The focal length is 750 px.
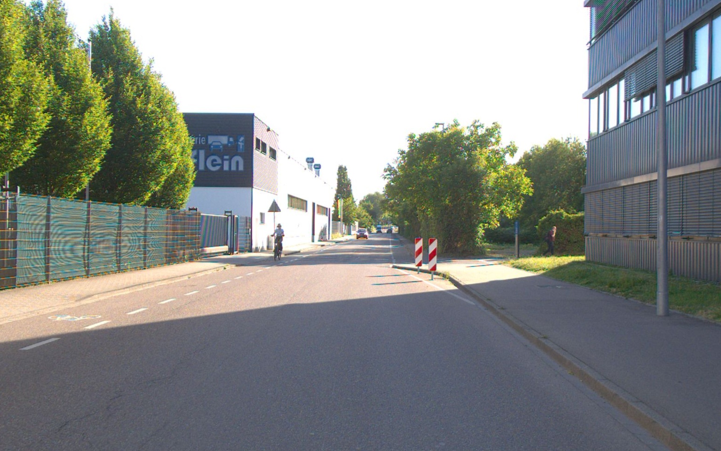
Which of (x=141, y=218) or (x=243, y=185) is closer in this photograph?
(x=141, y=218)

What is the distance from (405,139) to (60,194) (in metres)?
30.3

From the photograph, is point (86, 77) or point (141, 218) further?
point (141, 218)

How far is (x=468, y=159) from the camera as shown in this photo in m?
46.4

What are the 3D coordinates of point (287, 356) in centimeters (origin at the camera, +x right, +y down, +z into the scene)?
(-90, 154, 927)

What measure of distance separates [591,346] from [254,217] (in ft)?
128

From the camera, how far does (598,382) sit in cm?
761

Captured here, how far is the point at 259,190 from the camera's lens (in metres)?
49.2

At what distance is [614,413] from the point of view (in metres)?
6.53

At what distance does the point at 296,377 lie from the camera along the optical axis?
26.1 ft

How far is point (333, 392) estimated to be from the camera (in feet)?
23.6

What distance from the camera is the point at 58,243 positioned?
19.5m

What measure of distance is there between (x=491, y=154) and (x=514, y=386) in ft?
143

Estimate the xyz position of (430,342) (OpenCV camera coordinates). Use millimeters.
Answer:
(995, 1577, 10632)

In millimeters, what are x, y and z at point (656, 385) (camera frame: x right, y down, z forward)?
(2860, 1473, 7244)

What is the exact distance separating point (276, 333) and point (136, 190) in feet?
52.2

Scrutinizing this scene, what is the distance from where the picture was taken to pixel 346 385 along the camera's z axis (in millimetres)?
7593

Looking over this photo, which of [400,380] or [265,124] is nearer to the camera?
[400,380]

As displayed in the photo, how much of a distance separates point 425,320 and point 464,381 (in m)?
5.29

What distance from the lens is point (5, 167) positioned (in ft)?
54.2

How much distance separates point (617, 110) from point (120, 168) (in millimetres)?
16725

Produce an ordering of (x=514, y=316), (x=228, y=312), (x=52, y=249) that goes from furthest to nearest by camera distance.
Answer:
1. (x=52, y=249)
2. (x=228, y=312)
3. (x=514, y=316)

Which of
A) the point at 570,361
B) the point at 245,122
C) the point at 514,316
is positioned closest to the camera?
the point at 570,361
